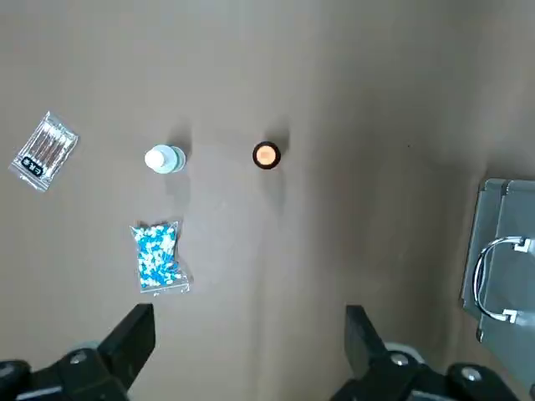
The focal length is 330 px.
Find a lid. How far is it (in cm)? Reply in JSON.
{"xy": [501, 276], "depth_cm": 45.1}
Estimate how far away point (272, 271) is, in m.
0.614
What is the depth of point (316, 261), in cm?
60.9
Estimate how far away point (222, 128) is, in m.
0.583
